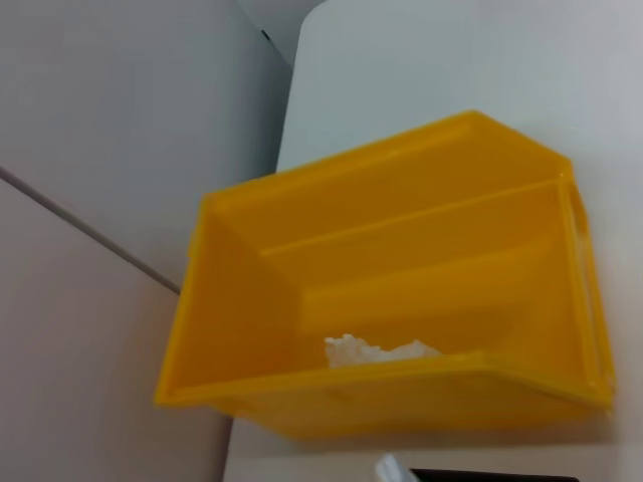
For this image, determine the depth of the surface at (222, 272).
~15.2 inches
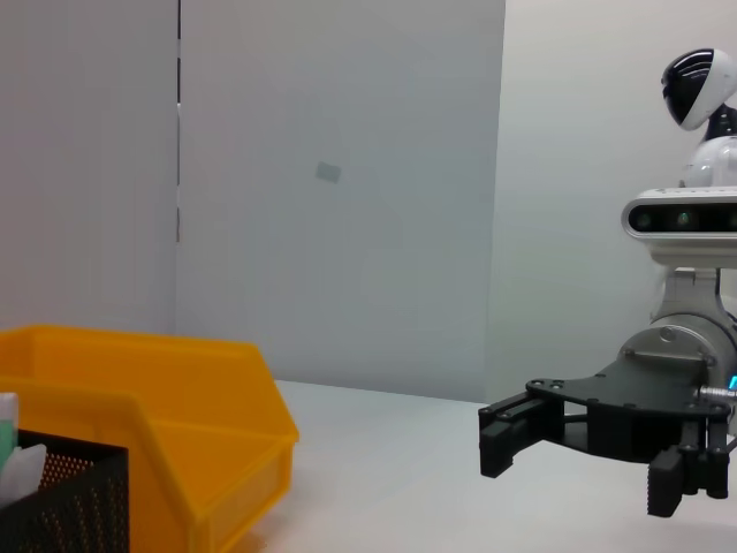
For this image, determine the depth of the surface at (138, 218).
~31.4 inches
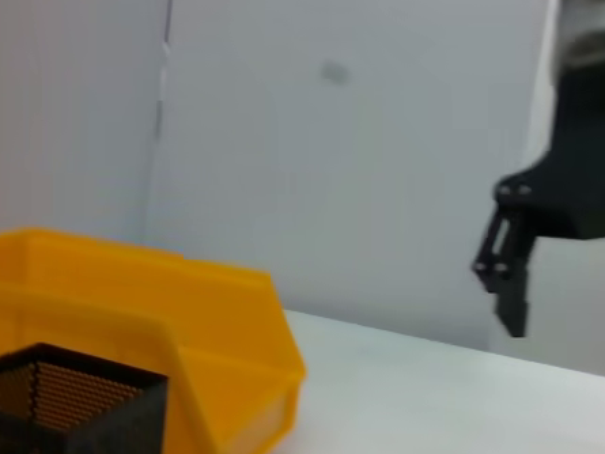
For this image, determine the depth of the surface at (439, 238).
~34.4 inches
